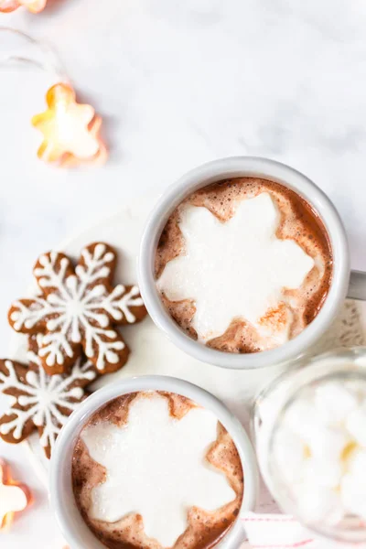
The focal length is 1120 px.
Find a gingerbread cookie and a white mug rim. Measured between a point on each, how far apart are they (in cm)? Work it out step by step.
Gingerbread cookie: at (80, 310), depth ~ 50.3 cm
White mug rim: at (233, 171), depth ~ 46.0 cm
Difference across the image ~ 8.9 cm
Depth difference = 50.3 - 46.0 = 4.3 cm
Straight-line distance = sqrt(difference across the image**2 + depth difference**2) = sqrt(8.9**2 + 4.3**2) = 9.9 cm
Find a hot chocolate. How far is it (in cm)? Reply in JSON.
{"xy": [243, 265], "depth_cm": 45.8}
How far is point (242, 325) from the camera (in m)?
0.47
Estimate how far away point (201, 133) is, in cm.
52.9
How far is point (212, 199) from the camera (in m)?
0.47
